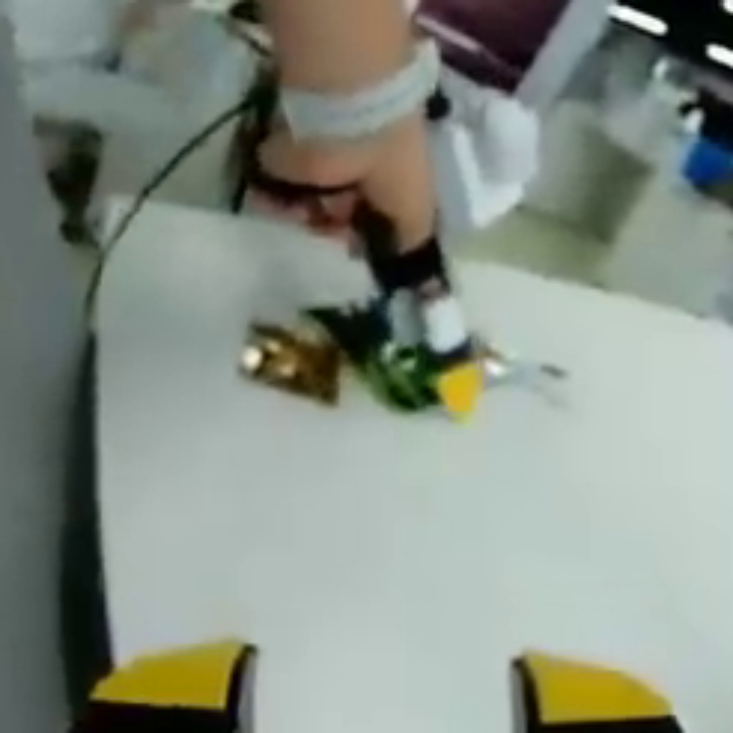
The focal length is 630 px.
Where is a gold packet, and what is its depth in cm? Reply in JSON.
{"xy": [290, 362], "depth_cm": 39.3}
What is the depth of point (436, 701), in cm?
24.2
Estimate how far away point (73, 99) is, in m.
1.464
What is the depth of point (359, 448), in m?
0.357
